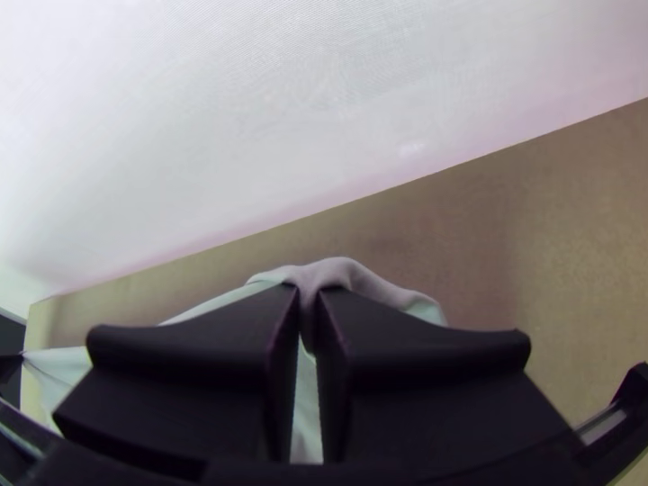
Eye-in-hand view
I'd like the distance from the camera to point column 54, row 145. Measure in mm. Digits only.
166
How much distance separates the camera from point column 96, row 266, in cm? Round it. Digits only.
33
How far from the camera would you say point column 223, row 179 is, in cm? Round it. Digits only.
22
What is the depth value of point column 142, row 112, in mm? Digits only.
161
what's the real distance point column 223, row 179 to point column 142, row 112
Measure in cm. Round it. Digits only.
8
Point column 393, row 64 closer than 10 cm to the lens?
No
